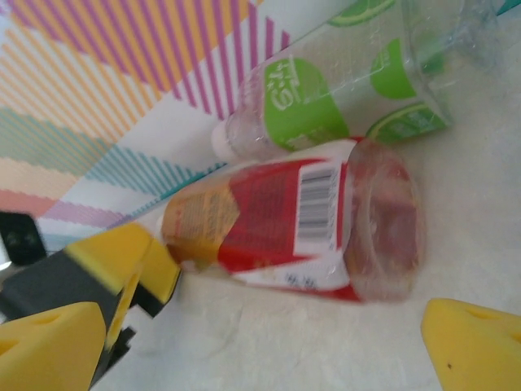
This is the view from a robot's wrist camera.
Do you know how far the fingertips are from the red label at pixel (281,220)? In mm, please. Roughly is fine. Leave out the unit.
47
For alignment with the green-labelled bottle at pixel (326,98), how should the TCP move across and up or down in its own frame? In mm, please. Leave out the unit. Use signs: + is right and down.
[28, -49]
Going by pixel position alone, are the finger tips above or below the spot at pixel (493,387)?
above
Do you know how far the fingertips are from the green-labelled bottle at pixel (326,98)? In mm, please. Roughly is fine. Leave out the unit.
95
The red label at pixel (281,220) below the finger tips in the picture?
no
